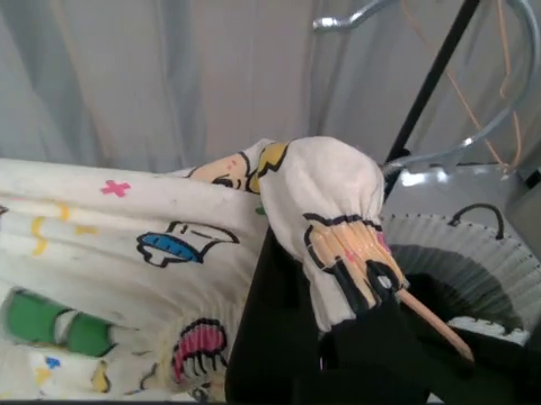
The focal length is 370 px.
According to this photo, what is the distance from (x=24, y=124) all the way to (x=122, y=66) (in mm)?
408

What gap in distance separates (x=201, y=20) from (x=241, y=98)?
316mm

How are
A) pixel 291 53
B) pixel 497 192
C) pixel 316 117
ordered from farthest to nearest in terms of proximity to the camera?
1. pixel 497 192
2. pixel 316 117
3. pixel 291 53

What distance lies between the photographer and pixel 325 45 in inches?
48.82

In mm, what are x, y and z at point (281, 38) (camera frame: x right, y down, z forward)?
(37, -551, 1230)

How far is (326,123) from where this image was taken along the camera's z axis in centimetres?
140.6

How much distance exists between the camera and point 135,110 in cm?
132.4

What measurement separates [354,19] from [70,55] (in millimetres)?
883

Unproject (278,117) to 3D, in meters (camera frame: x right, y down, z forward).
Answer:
(0.035, -0.339, 1.465)

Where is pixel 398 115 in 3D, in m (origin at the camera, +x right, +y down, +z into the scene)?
(0.543, -0.369, 1.542)

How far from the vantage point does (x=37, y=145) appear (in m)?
1.338

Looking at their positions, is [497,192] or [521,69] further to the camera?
[497,192]

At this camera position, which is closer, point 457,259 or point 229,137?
point 457,259

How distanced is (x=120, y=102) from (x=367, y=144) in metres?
1.033

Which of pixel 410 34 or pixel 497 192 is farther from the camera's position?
pixel 497 192

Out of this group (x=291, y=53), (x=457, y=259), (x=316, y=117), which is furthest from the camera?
(x=316, y=117)

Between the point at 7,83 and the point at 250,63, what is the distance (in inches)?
30.48

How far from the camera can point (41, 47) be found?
1.077 metres

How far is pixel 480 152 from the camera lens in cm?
181.0

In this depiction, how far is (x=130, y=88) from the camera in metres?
1.258

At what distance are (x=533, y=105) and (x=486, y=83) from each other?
34.2 cm

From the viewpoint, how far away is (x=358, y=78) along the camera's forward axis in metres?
1.290

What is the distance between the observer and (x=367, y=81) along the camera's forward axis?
1.382 m
